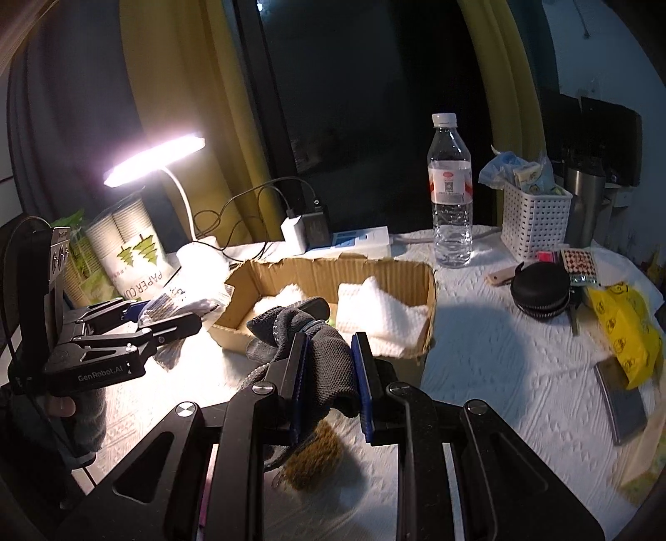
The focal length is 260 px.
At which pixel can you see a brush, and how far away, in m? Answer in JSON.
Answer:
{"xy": [316, 458], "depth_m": 0.158}

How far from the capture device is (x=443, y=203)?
1.019 ft

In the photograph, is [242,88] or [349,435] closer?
[349,435]

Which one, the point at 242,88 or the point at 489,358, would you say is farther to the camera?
the point at 242,88

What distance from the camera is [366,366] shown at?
8.9 cm

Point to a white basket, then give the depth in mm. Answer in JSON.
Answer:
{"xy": [535, 221], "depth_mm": 279}

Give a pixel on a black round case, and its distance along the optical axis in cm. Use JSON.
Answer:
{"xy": [539, 291], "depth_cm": 22.2}

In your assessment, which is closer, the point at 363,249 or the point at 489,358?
the point at 489,358

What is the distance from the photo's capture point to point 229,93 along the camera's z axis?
444 millimetres

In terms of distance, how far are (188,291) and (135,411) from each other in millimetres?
224

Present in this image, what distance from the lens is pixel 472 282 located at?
32.3 centimetres

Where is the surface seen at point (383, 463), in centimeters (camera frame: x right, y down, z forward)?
(4.5, 16.0, 16.7)

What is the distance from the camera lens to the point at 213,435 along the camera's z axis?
0.198 ft

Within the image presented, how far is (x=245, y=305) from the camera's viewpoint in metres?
0.365

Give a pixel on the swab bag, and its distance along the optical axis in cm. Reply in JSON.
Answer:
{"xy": [183, 300], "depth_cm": 19.4}

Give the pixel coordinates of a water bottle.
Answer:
(452, 200)

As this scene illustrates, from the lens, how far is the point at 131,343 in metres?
0.130

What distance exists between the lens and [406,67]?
2.058ft

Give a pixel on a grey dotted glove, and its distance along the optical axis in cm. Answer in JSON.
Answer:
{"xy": [321, 362], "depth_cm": 10.3}

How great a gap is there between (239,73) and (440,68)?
66.6cm

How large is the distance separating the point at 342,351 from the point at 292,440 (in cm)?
4.9

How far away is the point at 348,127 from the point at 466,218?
59.0 cm

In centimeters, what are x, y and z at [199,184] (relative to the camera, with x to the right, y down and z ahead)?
(-31.7, -21.3, 54.1)
